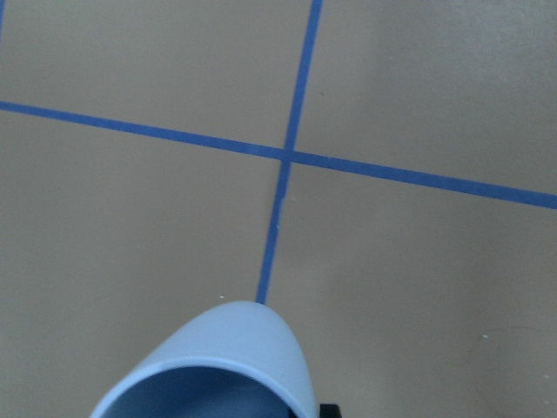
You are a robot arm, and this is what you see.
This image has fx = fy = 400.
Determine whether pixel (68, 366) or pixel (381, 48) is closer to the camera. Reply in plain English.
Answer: Looks like pixel (381, 48).
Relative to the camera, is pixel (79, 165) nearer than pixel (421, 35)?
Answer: No
